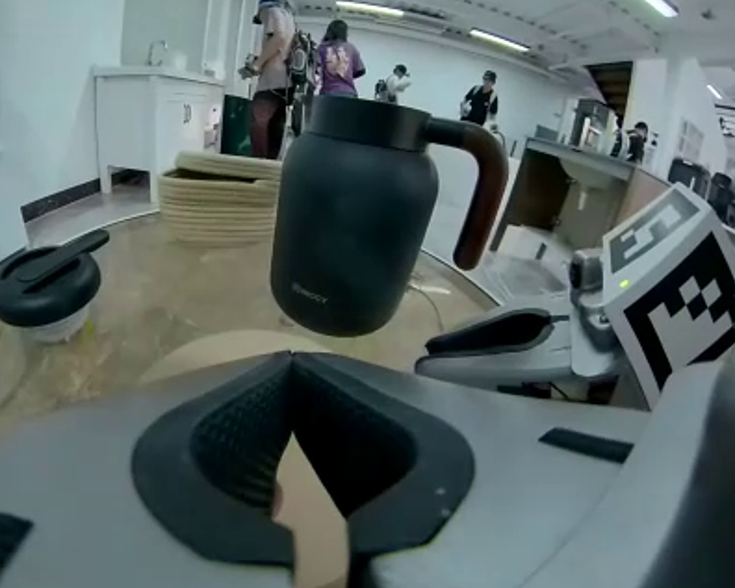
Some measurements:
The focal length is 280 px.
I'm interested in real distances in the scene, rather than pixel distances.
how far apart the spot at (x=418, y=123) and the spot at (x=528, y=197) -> I get 190 cm.
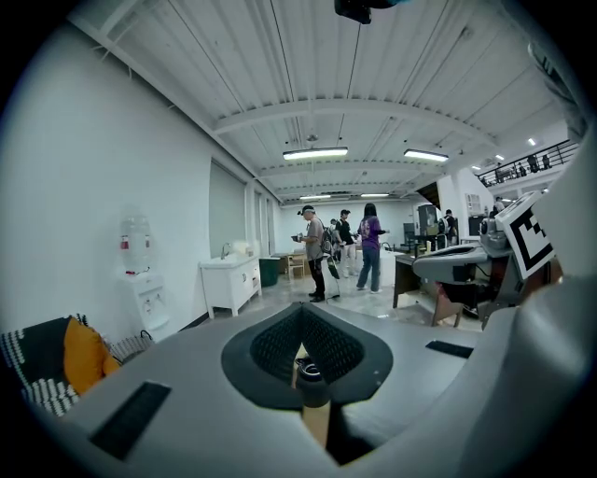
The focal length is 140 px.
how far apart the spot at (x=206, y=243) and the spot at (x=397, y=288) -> I get 277 cm.
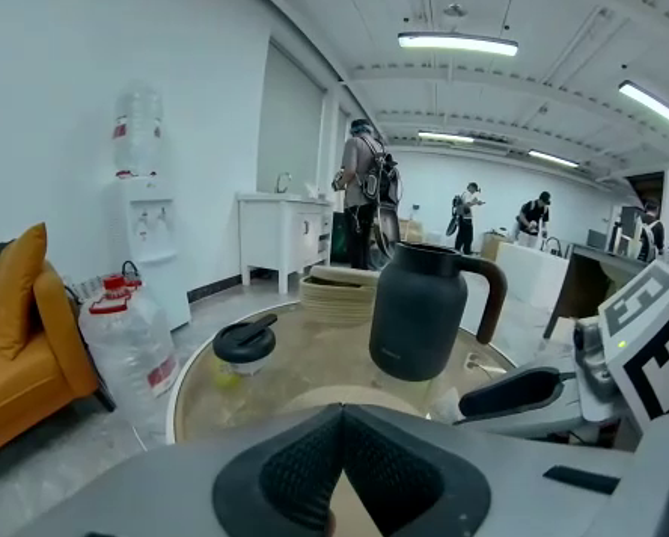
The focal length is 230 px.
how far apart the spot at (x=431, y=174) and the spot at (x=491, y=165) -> I get 137 cm.
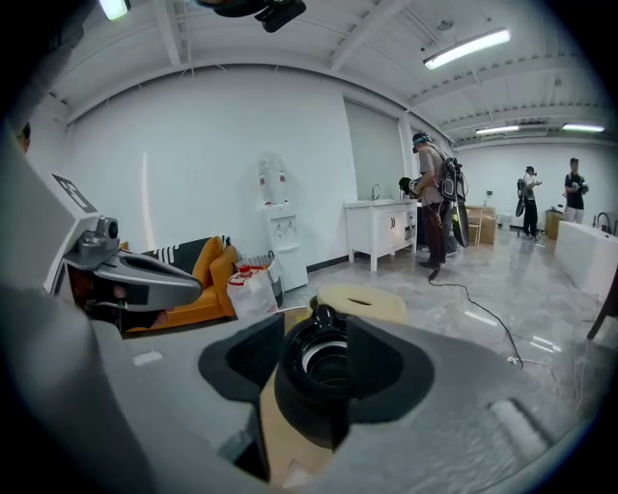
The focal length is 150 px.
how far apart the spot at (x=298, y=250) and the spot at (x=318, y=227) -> I get 48 cm.
